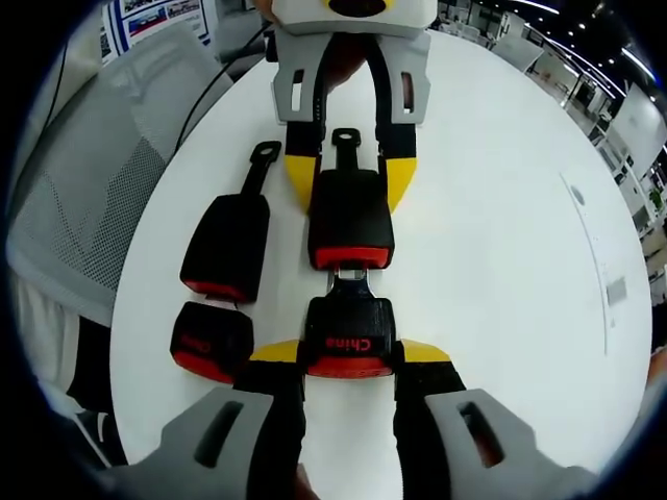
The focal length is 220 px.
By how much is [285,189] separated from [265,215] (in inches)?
1.78

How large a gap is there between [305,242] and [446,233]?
0.362 feet

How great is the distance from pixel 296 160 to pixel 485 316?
172 mm

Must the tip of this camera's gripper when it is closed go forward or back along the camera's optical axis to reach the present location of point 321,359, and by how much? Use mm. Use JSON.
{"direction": "back", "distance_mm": 22}

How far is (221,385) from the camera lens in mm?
110

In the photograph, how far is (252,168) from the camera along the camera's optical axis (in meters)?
0.182

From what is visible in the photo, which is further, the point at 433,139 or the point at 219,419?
the point at 433,139

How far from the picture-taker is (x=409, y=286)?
144 mm

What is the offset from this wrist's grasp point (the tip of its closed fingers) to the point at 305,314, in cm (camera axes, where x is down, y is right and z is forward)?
(-2.1, -2.6, 1.0)

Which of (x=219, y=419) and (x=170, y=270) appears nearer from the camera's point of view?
(x=219, y=419)

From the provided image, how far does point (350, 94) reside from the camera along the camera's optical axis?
0.266 meters

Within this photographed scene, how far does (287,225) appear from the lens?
163mm

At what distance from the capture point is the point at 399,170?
0.446 ft

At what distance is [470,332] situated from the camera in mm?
129

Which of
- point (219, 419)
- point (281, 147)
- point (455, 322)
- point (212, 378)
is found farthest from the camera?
point (281, 147)

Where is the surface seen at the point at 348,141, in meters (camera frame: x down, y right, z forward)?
(-0.100, 0.008, 0.188)

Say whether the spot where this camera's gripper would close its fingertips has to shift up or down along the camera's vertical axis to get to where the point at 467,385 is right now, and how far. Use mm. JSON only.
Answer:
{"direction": "down", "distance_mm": 32}

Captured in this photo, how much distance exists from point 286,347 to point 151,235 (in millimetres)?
184

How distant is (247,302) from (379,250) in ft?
0.286

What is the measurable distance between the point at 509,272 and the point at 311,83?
0.205 m

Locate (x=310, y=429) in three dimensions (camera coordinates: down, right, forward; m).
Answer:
(0.112, -0.019, 0.102)

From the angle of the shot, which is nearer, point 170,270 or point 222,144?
point 170,270

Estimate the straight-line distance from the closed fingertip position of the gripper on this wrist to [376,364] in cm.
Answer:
2.7

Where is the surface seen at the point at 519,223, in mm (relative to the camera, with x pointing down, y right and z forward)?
(-27, 185, 173)

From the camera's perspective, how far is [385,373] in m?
0.104

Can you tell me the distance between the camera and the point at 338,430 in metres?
0.102

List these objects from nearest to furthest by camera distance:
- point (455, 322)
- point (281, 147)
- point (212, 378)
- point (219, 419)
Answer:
point (219, 419) < point (212, 378) < point (455, 322) < point (281, 147)
